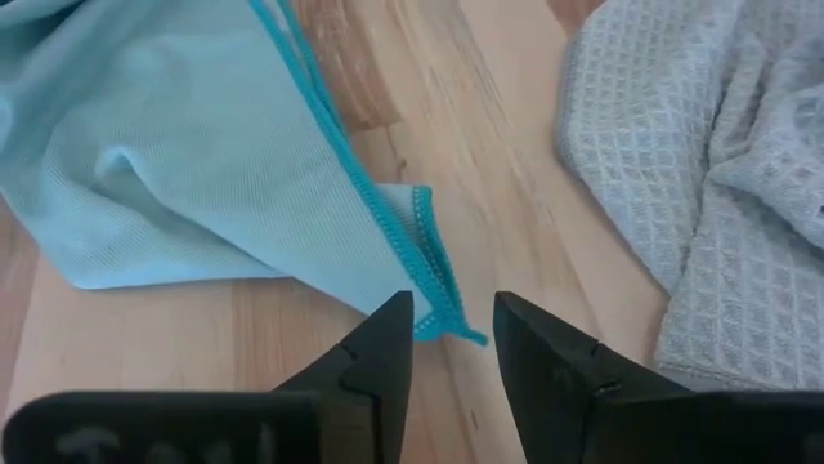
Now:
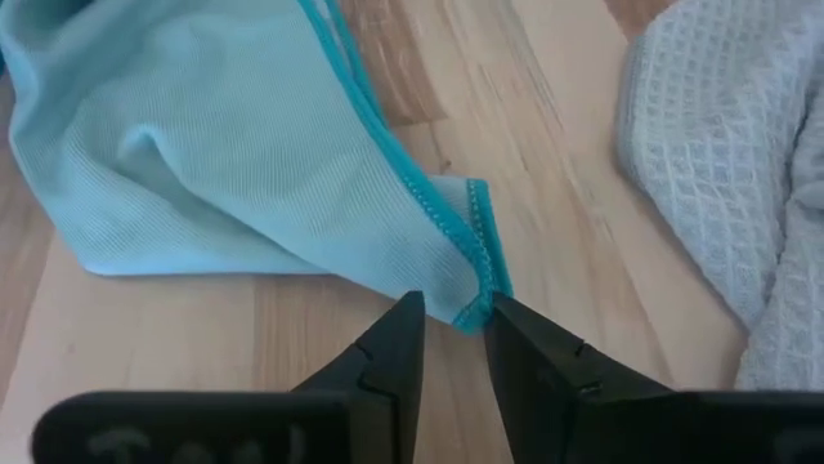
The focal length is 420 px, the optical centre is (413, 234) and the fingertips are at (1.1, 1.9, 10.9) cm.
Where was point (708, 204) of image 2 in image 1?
[634, 187]
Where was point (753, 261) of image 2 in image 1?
[672, 235]
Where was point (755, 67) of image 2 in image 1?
[673, 59]
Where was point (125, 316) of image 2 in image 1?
[112, 326]
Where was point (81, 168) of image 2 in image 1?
[61, 190]
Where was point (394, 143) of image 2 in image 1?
[351, 153]
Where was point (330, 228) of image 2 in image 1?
[296, 236]
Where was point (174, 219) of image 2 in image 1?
[153, 234]
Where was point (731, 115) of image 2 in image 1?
[653, 105]
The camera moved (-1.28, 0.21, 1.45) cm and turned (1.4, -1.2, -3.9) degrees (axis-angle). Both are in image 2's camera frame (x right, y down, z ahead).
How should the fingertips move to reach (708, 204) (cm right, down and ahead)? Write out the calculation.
Match in image 1: (634, 187)
Lens distortion: small
With the camera's turn undone = (634, 187) rotated by (-1.4, 1.2, 3.9) degrees = (647, 212)
Disparity in x = 647 − 708 = -61 px
Pixels from centre = 647 − 413 = 234 px
Depth = (focal length × move right − pixels from centre × move ahead) / disparity = (420 × (-1.28) − 234 × 1.45) / (-61) = (-537.6 − 339.3) / (-61) = -876.9 / (-61) = 14.4 cm
Right of the camera ≈ 10.3 cm
Down from the camera ≈ -1.1 cm
Offset = (right, down, depth) − fingertips = (10.3, -1.1, 14.4) − (1.1, 1.9, 10.9) = (9.2, -3.0, 3.5) cm
Between the fingers? no
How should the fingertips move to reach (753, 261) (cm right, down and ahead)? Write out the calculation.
Match in image 1: (672, 235)
Lens distortion: small
With the camera's turn undone = (672, 235) rotated by (-1.4, 1.2, 3.9) degrees = (683, 264)
Disparity in x = 683 − 753 = -70 px
Pixels from centre = 683 − 413 = 270 px
Depth = (focal length × move right − pixels from centre × move ahead) / disparity = (420 × (-1.28) − 270 × 1.45) / (-70) = (-537.6 − 391.5) / (-70) = -929.1 / (-70) = 13.3 cm
Right of the camera = (x − centre x) × depth / focal length = (753 − 413) × 13.3 / 420 = 10.8 cm
Down from the camera = (y − centre y) × depth / focal length = (261 − 234) × 13.3 / 420 = 0.9 cm
Offset = (right, down, depth) − fingertips = (10.8, 0.9, 13.3) − (1.1, 1.9, 10.9) = (9.7, -1.0, 2.4) cm
Between the fingers? no
